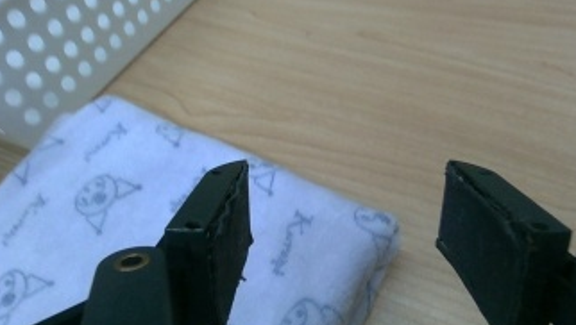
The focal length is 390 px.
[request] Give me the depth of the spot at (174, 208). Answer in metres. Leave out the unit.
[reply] 0.175
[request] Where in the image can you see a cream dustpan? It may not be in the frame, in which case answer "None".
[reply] None
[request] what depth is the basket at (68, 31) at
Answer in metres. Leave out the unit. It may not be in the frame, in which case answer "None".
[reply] 0.242
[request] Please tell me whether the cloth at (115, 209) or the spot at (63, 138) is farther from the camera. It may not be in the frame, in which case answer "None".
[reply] spot at (63, 138)
